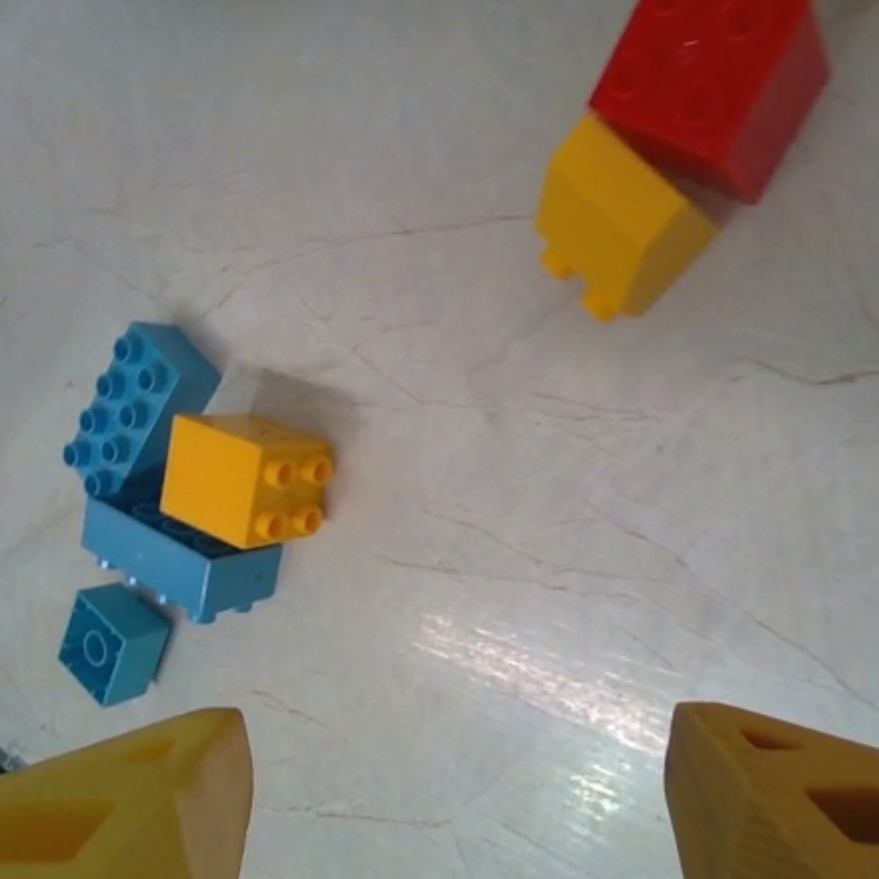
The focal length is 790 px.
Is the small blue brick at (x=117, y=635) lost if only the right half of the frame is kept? yes
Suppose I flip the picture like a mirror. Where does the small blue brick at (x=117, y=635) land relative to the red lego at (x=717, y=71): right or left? right
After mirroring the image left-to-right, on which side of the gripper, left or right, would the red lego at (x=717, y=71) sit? left
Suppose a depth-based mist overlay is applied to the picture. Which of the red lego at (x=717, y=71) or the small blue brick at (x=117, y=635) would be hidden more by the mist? the small blue brick
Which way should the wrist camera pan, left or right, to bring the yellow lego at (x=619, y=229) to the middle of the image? right
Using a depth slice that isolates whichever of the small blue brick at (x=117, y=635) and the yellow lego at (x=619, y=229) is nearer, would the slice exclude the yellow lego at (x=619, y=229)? no
